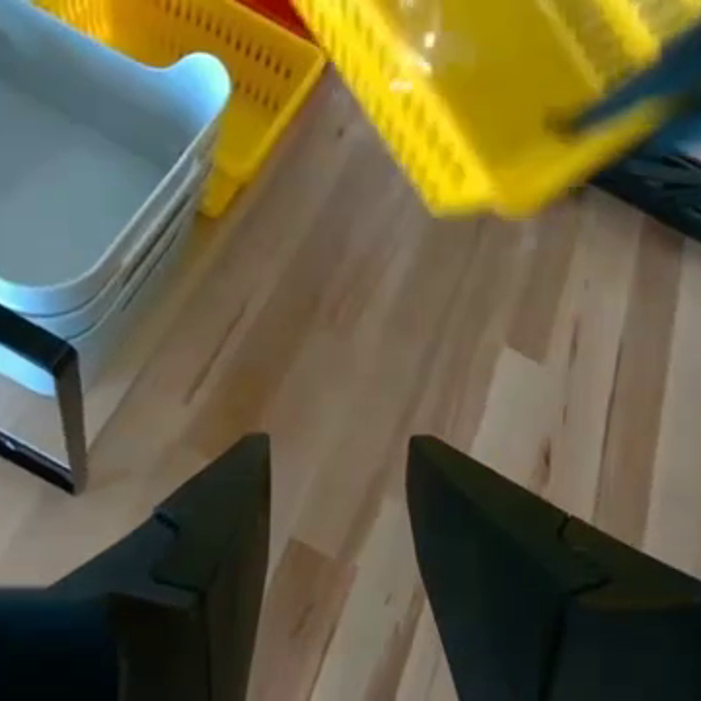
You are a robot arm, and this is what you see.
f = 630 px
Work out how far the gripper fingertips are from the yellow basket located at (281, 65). 35.0 cm
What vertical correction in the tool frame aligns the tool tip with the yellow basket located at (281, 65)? 9.3 cm up
